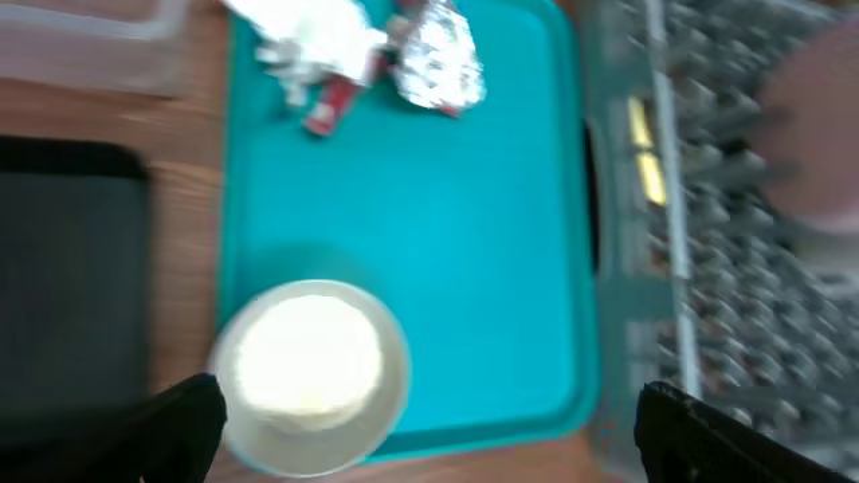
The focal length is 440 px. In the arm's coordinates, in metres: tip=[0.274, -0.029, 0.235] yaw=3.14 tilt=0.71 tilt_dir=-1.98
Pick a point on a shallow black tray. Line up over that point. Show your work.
Shallow black tray: pixel (67, 281)
Where the gripper would land: (324, 346)
Offset right in the image ≈ -0.162 m
Offset up in the image ≈ 0.041 m
Image right, in the arm's axes = (cos(yaw), sin(yaw)) = (cos(3.14), sin(3.14)) = (-1.000, 0.002)
Image up, in the arm's axes = (-sin(yaw), cos(yaw)) = (-0.002, -1.000)
Move = offset right × image right + offset up × image up = -0.162 × (-1.000, 0.002) + 0.041 × (-0.002, -1.000) = (0.162, -0.041) m
Goal = tip + move = (0.274, -0.029) + (0.162, -0.041) = (0.436, -0.070) m
Length of the move = √(0.162² + (-0.041)²) = 0.167 m
Lined up before the move (within 0.02 m)? 0.167 ≥ 0.02, so no
